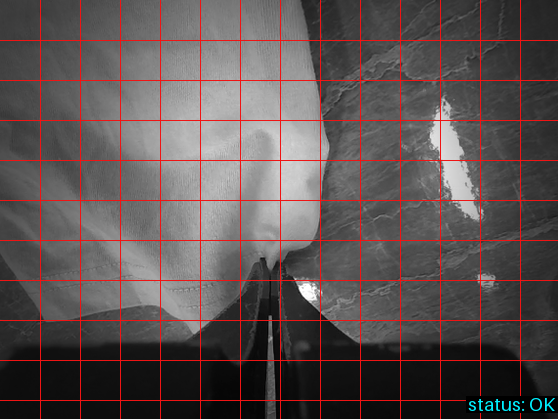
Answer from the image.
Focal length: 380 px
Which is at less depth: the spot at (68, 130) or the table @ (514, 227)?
The table @ (514, 227).
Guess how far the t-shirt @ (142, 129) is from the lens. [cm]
About 14.3 cm.
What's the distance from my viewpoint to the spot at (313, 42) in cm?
About 12.6 cm.
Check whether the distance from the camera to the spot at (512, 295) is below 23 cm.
Yes.
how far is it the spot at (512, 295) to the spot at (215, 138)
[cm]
About 12.0 cm.
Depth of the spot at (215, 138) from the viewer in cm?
About 13.9 cm.
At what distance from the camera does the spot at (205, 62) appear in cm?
About 13.0 cm.
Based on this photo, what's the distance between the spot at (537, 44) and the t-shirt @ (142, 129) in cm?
About 13.1 cm.
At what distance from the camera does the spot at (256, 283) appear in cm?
About 11.7 cm.
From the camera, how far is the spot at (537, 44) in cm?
About 11.1 cm.
